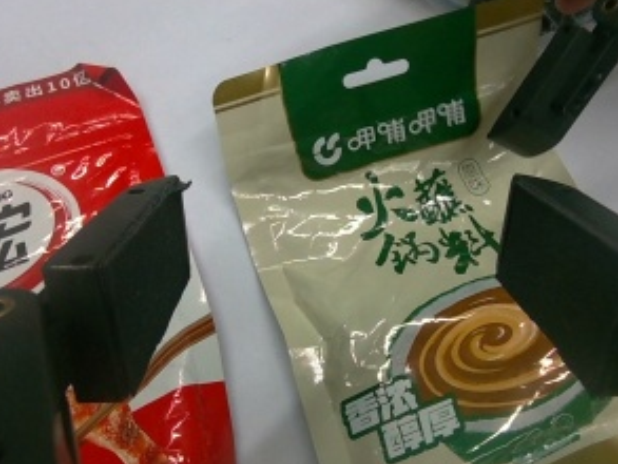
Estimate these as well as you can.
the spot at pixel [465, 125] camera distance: 190 mm
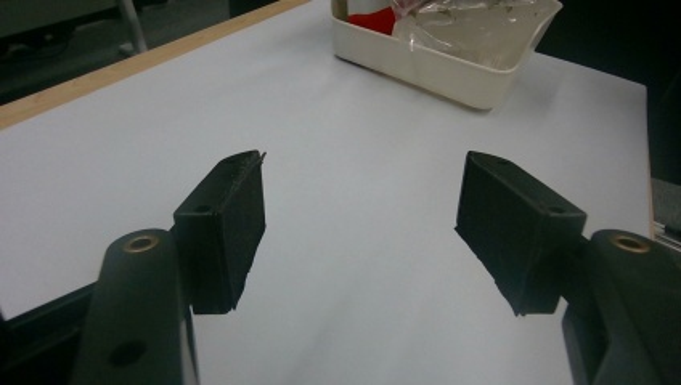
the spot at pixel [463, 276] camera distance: 238 mm
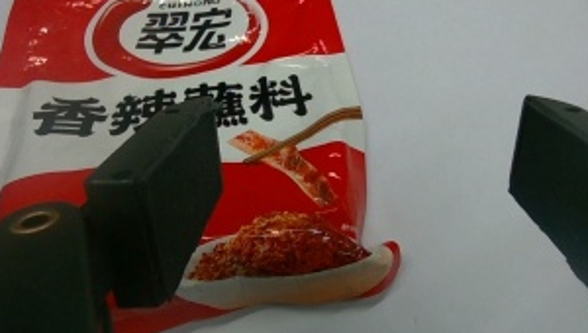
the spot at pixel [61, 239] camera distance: 69 mm
